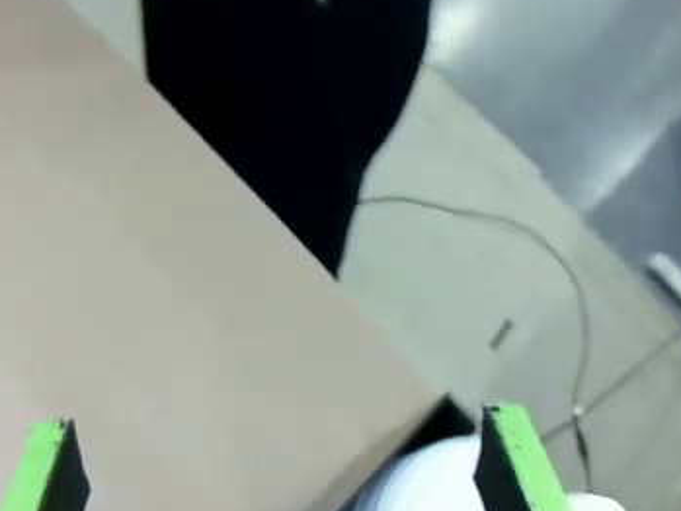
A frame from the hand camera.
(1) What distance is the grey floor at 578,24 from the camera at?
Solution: 2.353 m
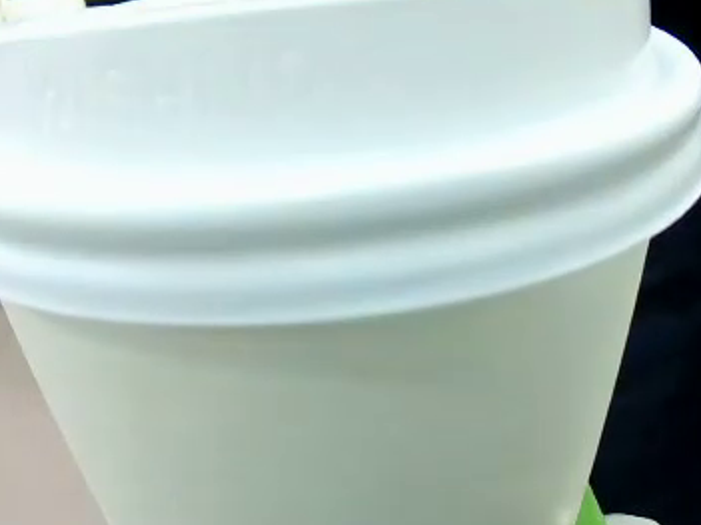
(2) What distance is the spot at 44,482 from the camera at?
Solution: 0.287 m
